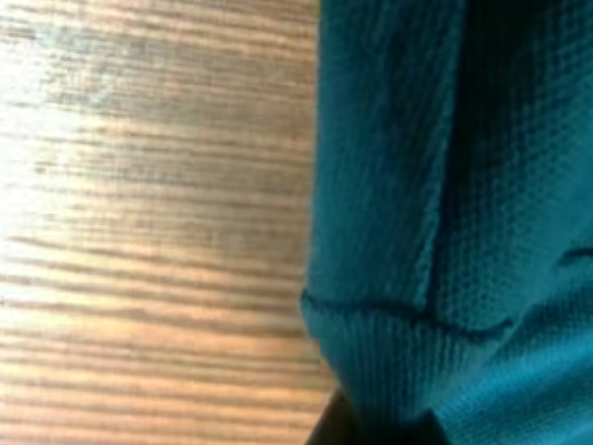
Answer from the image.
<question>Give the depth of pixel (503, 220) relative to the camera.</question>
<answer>91 millimeters</answer>
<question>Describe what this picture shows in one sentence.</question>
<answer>A close-up of a teal knit garment or cloth with visible seams, lying on a wood-grain surface, with dark gripper tips at the bottom edge.</answer>
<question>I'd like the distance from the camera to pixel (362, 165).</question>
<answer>94 millimeters</answer>
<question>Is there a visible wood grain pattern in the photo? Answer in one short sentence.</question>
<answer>Yes, there is a visible wood grain pattern.</answer>
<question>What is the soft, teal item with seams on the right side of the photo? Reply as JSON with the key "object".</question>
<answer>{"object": "knit fabric"}</answer>
